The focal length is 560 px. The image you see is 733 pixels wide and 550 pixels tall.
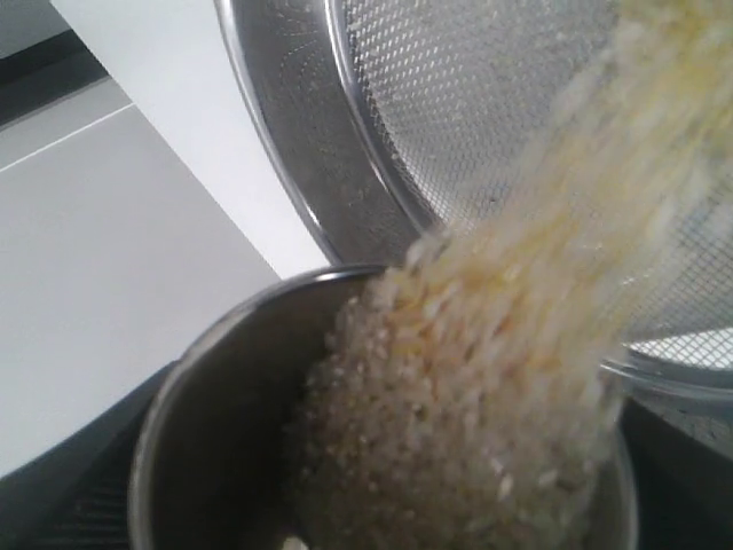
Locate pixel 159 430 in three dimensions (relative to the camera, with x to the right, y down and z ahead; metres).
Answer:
(-0.029, 0.026, 0.081)

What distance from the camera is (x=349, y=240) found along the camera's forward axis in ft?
0.721

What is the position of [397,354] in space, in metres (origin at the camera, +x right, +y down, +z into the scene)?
(0.005, 0.017, 0.092)

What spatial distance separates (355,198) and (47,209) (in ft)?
2.600

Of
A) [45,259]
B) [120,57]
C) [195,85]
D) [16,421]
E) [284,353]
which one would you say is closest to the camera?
[284,353]

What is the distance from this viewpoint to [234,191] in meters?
0.437

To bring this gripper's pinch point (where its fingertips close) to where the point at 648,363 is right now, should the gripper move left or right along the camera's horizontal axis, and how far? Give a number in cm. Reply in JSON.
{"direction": "right", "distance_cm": 8.6}

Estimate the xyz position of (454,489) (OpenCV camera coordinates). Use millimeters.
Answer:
(11, 30, 72)

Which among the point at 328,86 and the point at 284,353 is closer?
the point at 284,353

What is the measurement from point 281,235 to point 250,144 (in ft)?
0.268

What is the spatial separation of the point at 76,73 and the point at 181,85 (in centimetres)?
68.5

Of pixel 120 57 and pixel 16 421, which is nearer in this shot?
pixel 120 57

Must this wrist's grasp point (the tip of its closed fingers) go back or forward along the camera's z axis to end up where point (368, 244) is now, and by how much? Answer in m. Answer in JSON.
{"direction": "forward", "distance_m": 0.103}

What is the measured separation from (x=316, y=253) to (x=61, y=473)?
0.320m

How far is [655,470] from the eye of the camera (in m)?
0.072

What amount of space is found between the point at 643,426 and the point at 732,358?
10.4 cm

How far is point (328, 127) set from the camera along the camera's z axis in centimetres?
21.8

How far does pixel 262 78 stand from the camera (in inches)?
7.82

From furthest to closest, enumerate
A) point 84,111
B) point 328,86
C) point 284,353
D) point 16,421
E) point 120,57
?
point 84,111, point 16,421, point 120,57, point 328,86, point 284,353

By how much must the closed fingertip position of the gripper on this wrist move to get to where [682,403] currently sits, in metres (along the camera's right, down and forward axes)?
(0.089, 0.012, 0.044)

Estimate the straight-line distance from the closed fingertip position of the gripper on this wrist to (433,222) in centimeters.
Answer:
12.0

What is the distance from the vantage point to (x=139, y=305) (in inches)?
33.58

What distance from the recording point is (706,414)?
0.159 m

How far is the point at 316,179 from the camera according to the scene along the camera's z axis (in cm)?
21.8

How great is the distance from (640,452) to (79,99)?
3.386ft

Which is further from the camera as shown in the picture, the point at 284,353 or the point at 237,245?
the point at 237,245

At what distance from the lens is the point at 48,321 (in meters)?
0.806
